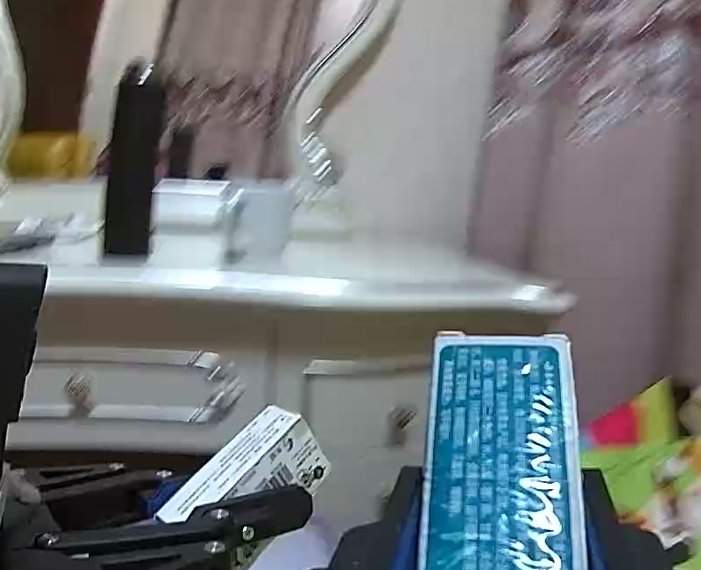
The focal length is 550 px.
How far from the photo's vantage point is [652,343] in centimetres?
72.5

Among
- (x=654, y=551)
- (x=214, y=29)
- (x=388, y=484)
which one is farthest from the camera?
(x=214, y=29)

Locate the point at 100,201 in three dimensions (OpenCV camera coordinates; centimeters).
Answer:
(-41.4, -13.9, 81.9)

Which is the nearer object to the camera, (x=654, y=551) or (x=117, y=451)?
(x=654, y=551)

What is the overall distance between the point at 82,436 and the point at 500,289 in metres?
0.527

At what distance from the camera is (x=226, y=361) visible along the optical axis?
0.577 metres

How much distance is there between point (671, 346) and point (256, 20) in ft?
11.875

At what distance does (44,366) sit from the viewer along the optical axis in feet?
1.764

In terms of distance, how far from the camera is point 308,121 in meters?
0.958

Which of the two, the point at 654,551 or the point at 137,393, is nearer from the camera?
the point at 654,551

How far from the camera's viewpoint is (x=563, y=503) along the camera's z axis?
0.089 meters

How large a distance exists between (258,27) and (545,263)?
3.369m

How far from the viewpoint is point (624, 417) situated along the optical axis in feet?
1.551

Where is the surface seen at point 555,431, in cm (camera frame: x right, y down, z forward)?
(4.1, 2.9, 10.1)

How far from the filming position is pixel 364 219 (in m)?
1.049

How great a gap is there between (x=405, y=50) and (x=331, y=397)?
723 millimetres

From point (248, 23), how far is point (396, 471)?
11.861 ft

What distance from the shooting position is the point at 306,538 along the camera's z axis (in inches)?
18.48

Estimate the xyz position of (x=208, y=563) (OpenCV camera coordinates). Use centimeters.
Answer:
(-4.5, 7.6, 13.9)

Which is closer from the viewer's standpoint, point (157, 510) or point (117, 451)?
point (157, 510)

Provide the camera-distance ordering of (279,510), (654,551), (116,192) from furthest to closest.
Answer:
(116,192) → (279,510) → (654,551)

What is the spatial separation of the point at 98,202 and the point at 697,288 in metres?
0.904

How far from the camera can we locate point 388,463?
24.75 inches
